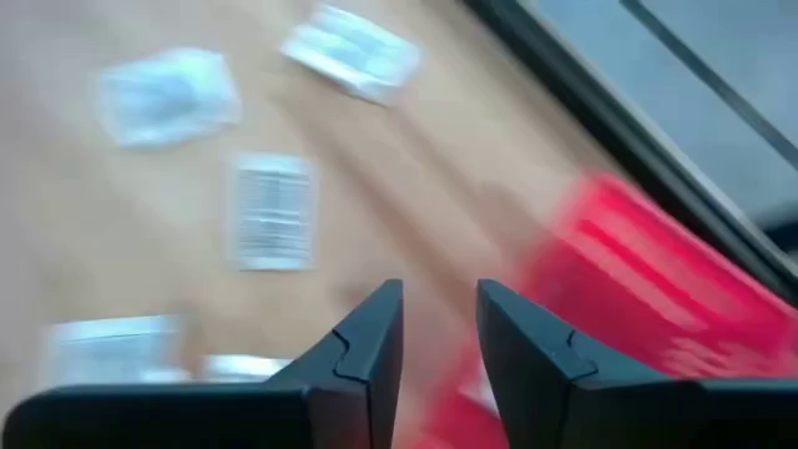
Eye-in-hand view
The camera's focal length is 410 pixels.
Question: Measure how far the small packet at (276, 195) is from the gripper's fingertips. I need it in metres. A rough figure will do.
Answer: Roughly 0.14 meters

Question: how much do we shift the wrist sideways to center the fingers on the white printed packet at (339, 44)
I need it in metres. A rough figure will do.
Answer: 0.05 meters to the left

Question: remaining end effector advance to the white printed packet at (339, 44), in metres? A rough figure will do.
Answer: Roughly 0.17 meters

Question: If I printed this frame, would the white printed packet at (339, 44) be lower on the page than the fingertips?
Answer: No

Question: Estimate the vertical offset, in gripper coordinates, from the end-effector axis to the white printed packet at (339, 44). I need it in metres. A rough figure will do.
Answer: 0.07 meters up

